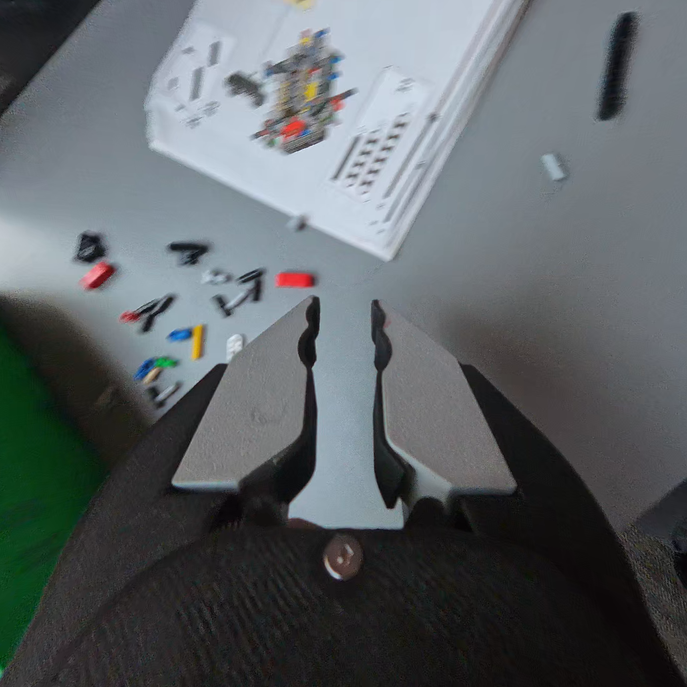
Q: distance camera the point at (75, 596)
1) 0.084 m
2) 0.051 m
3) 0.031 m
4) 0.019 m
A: 2) 0.051 m
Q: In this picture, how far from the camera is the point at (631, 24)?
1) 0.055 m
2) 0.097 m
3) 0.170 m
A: 3) 0.170 m
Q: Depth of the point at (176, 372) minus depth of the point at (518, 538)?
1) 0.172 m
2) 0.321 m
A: 1) 0.172 m
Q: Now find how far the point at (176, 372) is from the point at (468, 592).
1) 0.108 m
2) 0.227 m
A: 2) 0.227 m
